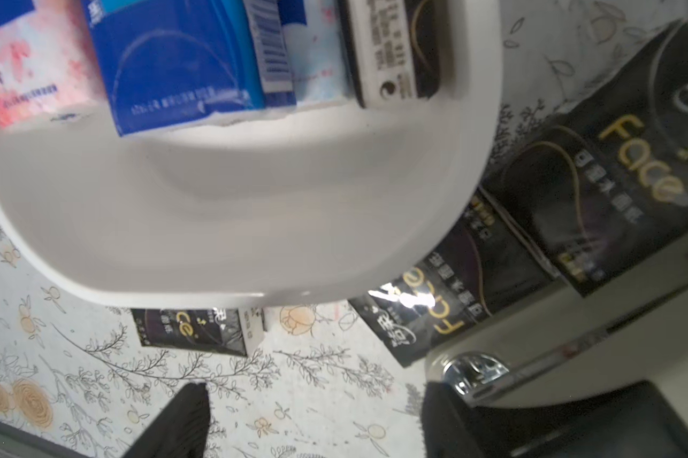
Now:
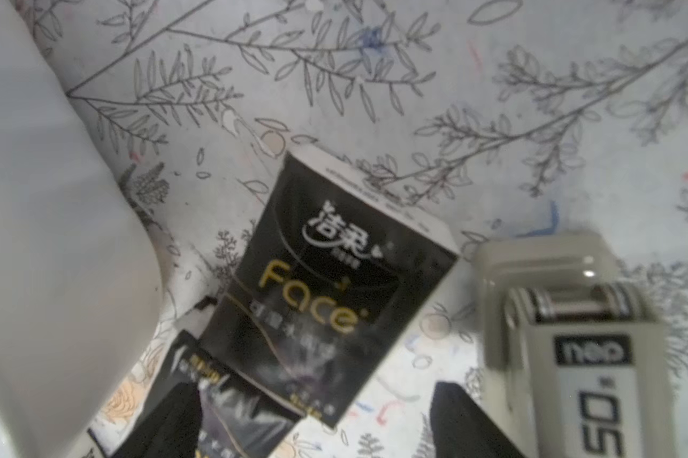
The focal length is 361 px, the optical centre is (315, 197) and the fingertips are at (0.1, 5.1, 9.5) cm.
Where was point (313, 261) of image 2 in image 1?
[669, 125]
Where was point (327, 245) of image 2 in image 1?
out of view
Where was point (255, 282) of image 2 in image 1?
[595, 133]
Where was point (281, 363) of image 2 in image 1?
[577, 217]
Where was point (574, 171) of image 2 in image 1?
out of view
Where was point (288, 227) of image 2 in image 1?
[660, 86]
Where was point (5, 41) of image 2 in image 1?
out of view
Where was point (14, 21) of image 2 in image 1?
out of view
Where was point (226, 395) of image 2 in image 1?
[493, 238]
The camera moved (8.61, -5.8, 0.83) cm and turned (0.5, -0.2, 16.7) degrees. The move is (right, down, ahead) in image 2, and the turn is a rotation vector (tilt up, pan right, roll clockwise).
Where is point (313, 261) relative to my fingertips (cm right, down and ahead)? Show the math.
Same point in image 1: (669, 125)
Lens distortion: small
Corrected for the turn = (669, 125) rotated by (-0.5, 0.2, -16.7) degrees = (635, 29)
Parallax in x = 635 - 313 = 322 px
Pixels from centre = 635 - 315 = 320 px
Depth = (focal length * move right - pixels from centre * move ahead) / parallax = (361 * 8.61 - 320 * 0.83) / 322 = (3108.21 - 265.6) / 322 = 2842.61 / 322 = 8.8 cm
Right of the camera = (x - centre x) * depth / focal length = (313 - 315) * 8.8 / 361 = 0.0 cm
Down from the camera = (y - centre y) * depth / focal length = (261 - 197) * 8.8 / 361 = 1.6 cm
Offset = (right, down, depth) - fingertips = (0.0, 1.6, 8.8) - (0.1, 5.1, 9.5) = (-0.1, -3.5, -0.7) cm
Is that point where the fingertips would close? no
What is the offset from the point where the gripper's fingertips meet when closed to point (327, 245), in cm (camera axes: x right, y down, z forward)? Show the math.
Same point in image 1: out of view, so can't triangulate
Estimated depth ≈ 8.5 cm
Right of the camera = (x - centre x) * depth / focal length = (327 - 315) * 8.5 / 361 = 0.3 cm
Down from the camera = (y - centre y) * depth / focal length = (245 - 197) * 8.5 / 361 = 1.1 cm
Offset = (right, down, depth) - fingertips = (0.3, 1.1, 8.5) - (0.1, 5.1, 9.5) = (0.2, -4.0, -1.0) cm
Is that point where the fingertips would close? no
